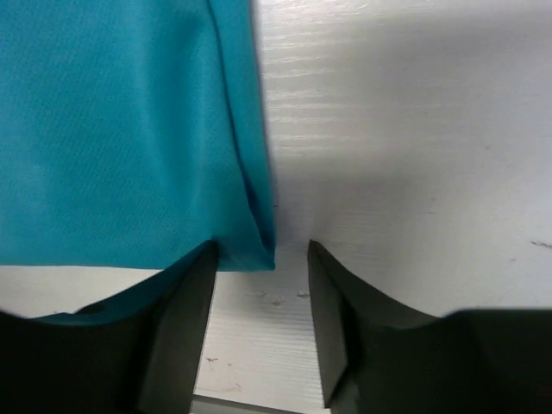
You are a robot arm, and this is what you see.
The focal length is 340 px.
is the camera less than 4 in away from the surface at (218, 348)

No.

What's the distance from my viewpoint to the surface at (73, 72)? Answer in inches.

It's 4.8 in away.

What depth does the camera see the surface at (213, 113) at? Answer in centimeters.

Estimated at 11.7 cm.

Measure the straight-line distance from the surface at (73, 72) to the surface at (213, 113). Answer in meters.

My estimate is 0.054 m.

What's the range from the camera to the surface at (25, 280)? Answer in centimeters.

Maybe 20.9 cm.

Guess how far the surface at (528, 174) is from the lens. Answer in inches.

Approximately 4.5 in.

